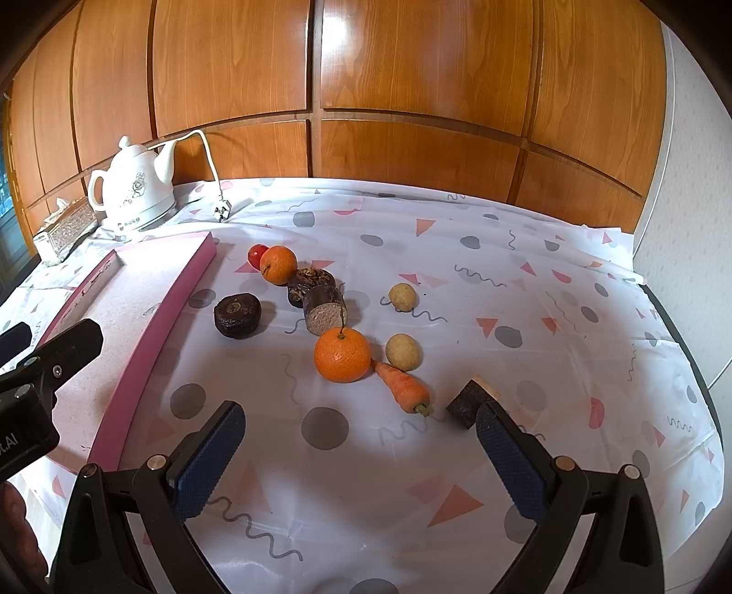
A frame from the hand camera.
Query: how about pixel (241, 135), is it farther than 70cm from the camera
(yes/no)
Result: no
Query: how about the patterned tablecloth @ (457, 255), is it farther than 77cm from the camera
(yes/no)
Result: no
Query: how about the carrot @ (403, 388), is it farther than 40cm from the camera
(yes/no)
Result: no
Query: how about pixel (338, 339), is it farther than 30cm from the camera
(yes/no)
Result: no
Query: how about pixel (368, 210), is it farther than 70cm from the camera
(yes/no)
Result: no
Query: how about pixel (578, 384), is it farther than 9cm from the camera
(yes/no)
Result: yes
